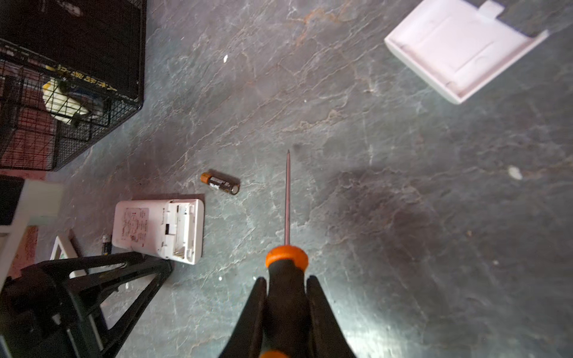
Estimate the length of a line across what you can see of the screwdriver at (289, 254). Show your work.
True size ≈ 1.8 cm
Edge pixels: (268, 253), (307, 255)
Size in the image = √((307 − 268)² + (255 − 253)²) = 39 px
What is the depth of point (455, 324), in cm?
9.8
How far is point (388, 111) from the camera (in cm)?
12.4
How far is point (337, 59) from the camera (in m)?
0.15
